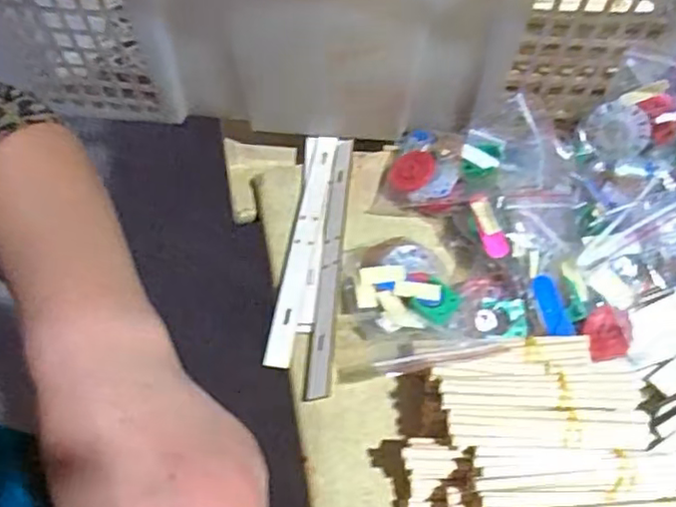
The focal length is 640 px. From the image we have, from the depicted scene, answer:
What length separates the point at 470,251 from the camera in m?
0.434

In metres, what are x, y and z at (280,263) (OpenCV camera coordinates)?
(-0.039, 0.007, 0.431)

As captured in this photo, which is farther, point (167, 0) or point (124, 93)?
point (124, 93)

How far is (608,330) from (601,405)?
6.1 centimetres

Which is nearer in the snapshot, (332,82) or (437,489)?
(437,489)

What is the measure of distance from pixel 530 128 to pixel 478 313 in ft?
0.474

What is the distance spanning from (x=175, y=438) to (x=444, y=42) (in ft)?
0.932

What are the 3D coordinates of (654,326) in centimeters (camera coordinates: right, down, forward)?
(19.7, 4.6, 39.7)

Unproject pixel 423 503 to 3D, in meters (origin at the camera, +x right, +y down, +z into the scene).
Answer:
(0.045, 0.133, 0.340)

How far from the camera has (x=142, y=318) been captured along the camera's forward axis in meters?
0.293

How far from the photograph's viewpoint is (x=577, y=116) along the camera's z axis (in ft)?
1.468

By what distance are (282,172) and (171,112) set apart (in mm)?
92

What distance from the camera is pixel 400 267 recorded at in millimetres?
404

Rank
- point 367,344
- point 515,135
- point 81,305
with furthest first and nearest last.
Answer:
1. point 515,135
2. point 367,344
3. point 81,305

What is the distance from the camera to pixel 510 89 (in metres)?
0.430

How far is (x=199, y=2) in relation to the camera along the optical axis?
371 mm

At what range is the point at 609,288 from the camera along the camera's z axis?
1.321 ft

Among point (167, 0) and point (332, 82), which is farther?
point (332, 82)

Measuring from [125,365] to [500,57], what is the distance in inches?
11.27

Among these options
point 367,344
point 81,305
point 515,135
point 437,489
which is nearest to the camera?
point 81,305

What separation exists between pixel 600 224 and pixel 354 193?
17.1cm

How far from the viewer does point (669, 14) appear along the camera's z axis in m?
0.371

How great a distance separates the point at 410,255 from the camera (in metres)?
0.413
